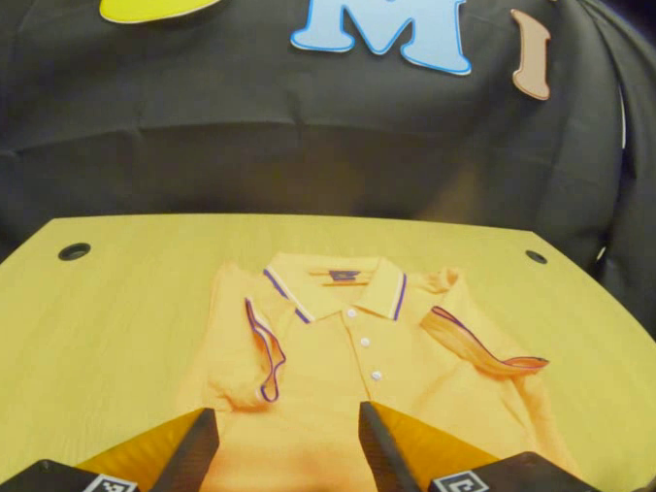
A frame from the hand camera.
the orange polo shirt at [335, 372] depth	0.249 m
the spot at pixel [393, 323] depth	0.315 m
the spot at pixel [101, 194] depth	0.537 m
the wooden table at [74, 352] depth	0.205 m
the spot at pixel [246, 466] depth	0.153 m
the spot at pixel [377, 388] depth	0.235 m
